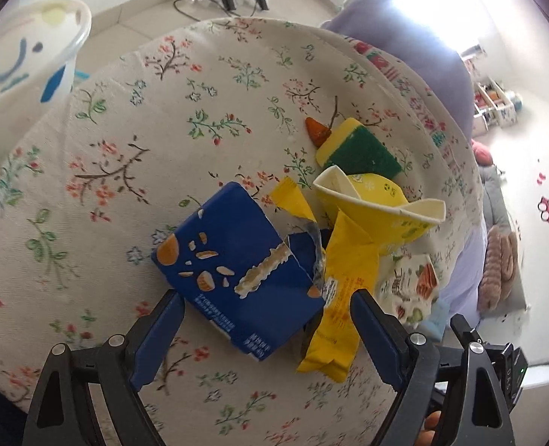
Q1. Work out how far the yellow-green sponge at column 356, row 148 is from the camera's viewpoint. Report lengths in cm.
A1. 19.5

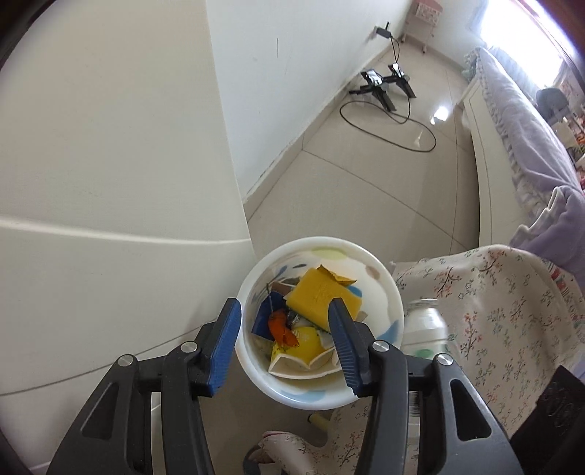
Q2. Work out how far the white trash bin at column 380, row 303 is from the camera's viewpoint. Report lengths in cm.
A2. 24.3

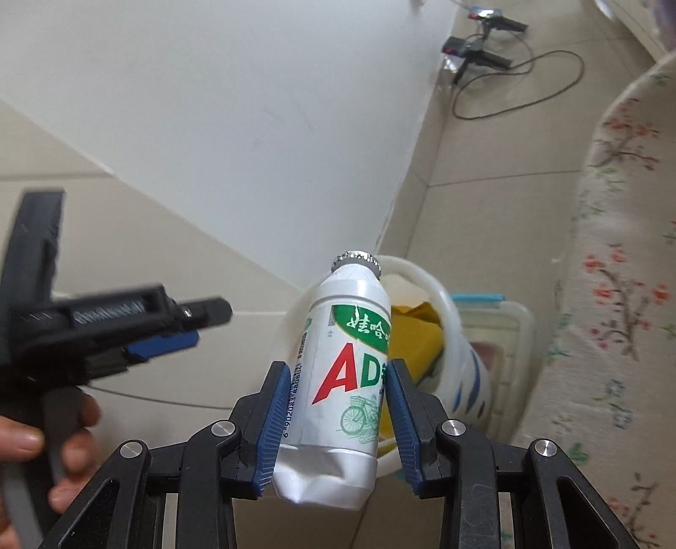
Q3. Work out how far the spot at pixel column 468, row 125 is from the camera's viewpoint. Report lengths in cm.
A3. 67.8

